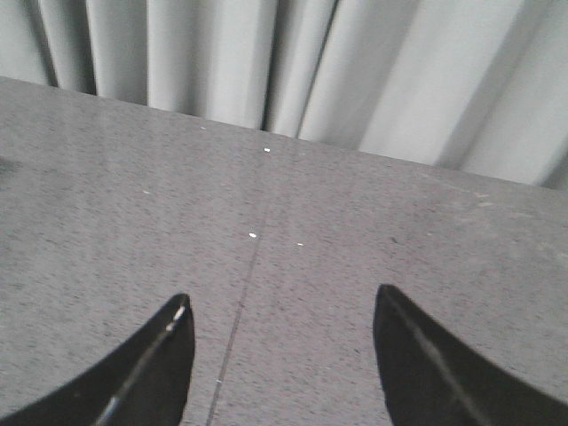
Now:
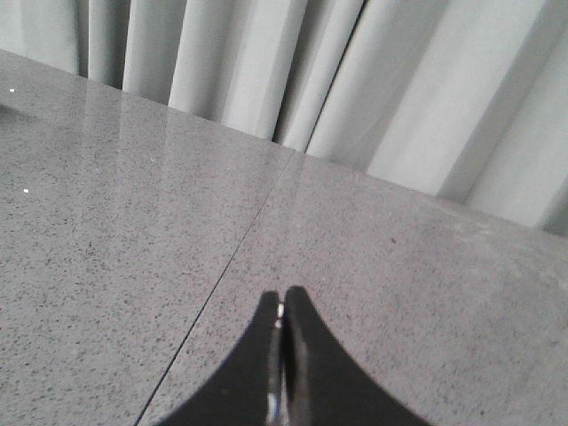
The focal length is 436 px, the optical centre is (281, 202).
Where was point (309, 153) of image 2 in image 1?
[302, 138]
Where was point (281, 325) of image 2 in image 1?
on the gripper
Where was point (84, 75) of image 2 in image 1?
[54, 84]
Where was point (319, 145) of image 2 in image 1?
[311, 127]
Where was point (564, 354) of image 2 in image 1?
[559, 345]
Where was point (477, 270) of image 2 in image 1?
[477, 258]
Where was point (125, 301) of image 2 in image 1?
hidden
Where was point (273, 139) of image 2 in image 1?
[264, 126]
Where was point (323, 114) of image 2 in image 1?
[311, 98]
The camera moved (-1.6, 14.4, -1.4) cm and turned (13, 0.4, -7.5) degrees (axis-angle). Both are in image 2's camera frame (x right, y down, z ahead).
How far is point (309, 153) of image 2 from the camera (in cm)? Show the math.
Match in image 1: (302, 138)
Lens distortion: small
Without the rotation = (302, 138) rotated by (-13, -0.4, 7.5) degrees = (300, 240)
Parallax in y = 240 - 153 = 87 px
Pixels from centre = 240 - 202 = 38 px
Depth = (focal length * move down - pixels from centre * move ahead) / parallax = (436 * 14.4 - 38 * (-1.4)) / 87 = (6278.4 - (-53.2)) / 87 = 6331.6 / 87 = 72.8 cm
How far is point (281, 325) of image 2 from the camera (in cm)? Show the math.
Match in image 1: it moves with the camera, so can't triangulate
Depth by eye ≈ 9.3 cm
